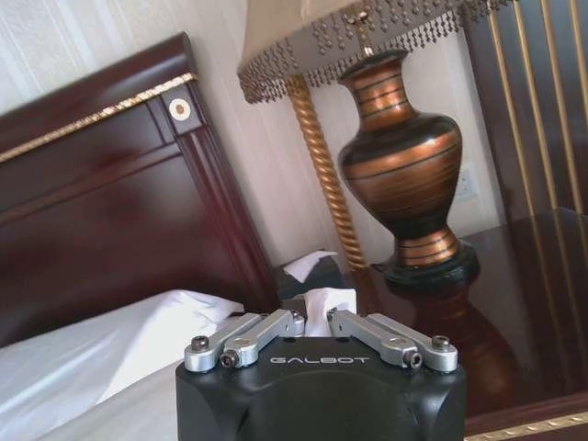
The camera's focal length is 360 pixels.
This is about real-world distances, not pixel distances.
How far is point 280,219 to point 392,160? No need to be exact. 444 mm
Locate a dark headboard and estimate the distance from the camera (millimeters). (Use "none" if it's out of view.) 101,212, 843 mm
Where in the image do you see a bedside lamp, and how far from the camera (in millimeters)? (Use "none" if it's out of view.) 404,165, 574 mm
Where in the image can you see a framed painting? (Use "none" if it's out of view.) none
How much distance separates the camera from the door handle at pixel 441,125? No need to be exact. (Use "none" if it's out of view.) none
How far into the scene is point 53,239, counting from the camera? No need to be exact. 860 mm
